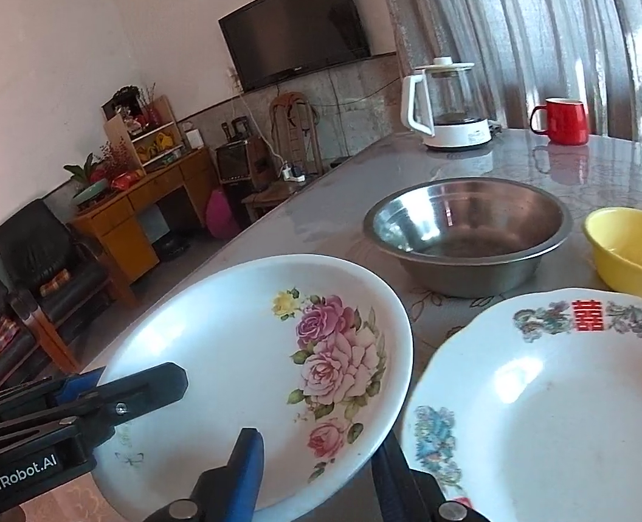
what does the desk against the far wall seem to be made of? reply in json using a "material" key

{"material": "wood"}

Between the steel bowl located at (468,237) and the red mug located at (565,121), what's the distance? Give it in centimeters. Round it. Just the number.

47

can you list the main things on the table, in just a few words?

two floral dishes, metal bowl, yellow bowl, red mug, white kettle

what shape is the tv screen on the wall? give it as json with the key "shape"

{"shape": "rectangle"}

